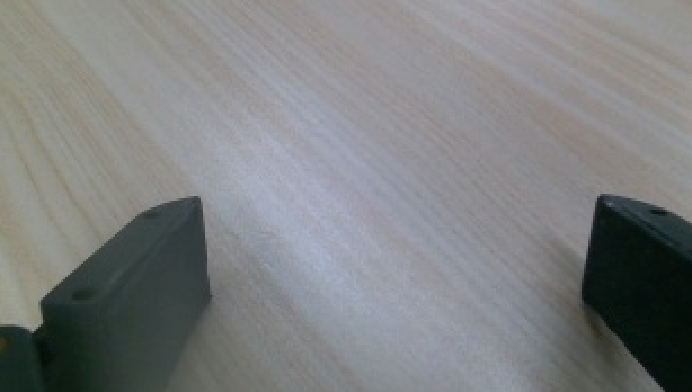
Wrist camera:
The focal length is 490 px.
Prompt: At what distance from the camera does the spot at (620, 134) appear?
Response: Around 122mm.

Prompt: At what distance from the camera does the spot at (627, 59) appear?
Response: Around 134mm.

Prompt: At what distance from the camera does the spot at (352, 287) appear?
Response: Around 105mm.

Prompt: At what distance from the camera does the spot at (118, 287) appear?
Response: Around 64mm.

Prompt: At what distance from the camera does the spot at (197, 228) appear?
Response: Around 89mm.

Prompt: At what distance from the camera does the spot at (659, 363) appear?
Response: Around 72mm.

